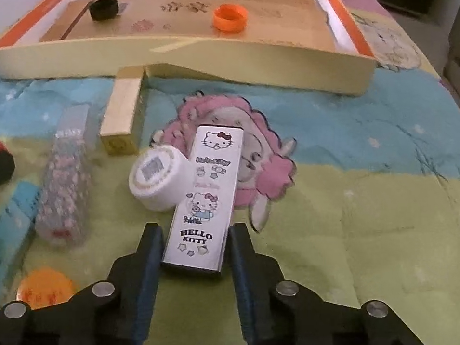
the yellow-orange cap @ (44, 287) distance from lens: 10.2 centimetres
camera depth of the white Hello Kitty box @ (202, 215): 12.3 centimetres
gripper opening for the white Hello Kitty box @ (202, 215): 2.1 centimetres
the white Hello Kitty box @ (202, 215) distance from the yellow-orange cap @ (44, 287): 7.4 centimetres
